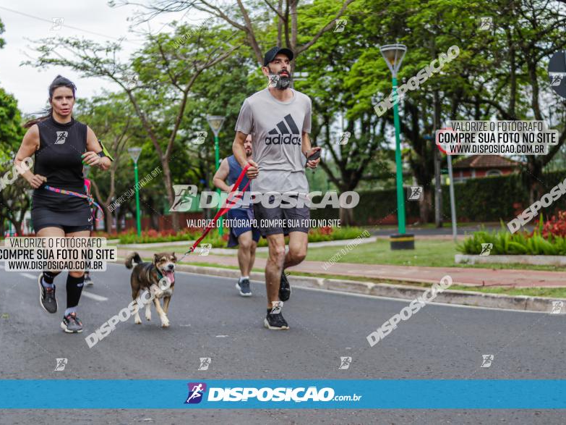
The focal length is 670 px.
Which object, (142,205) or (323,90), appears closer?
(323,90)

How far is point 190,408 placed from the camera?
3818 mm

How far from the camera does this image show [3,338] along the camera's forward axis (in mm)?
6199

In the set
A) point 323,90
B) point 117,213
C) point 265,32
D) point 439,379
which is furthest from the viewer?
point 117,213

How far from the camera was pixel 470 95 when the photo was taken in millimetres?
30307

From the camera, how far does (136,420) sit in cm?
360

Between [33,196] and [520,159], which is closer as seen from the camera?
[33,196]

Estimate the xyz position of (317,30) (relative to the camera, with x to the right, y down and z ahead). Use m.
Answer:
(1.56, -8.20, 30.29)

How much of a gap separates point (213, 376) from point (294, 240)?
1952 mm

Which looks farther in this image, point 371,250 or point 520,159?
point 520,159

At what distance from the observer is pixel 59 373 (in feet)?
15.4

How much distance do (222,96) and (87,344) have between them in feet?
106

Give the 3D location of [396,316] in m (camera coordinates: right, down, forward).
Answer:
(1.20, 1.10, 7.12)

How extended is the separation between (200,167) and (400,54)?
3240 centimetres

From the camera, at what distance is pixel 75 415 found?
3697 millimetres

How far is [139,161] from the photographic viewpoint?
4716 cm

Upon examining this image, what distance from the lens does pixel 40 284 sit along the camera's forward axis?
6297mm

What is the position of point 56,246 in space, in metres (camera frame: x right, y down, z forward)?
(-1.98, 0.30, 5.84)

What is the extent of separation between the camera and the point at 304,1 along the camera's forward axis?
32.2m

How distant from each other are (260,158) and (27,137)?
2.03 m

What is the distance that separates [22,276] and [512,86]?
1947 cm

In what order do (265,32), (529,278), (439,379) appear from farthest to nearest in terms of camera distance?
(265,32) > (529,278) > (439,379)

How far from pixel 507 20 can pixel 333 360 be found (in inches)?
812
